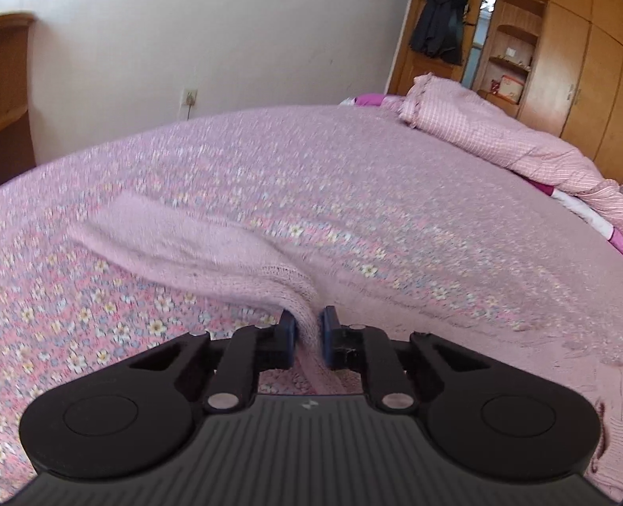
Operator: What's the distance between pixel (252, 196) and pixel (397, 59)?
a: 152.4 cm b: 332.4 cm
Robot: b: 332.4 cm
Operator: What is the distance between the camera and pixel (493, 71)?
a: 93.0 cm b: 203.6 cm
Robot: b: 203.6 cm
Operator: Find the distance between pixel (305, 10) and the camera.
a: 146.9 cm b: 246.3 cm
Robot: a: 146.9 cm
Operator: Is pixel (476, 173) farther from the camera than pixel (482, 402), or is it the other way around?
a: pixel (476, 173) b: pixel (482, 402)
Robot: a: pixel (476, 173)
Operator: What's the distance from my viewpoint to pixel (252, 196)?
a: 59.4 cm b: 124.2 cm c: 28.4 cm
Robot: c: 28.4 cm
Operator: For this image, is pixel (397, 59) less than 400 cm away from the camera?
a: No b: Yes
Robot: b: Yes
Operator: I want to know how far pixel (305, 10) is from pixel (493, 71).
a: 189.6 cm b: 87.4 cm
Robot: a: 189.6 cm
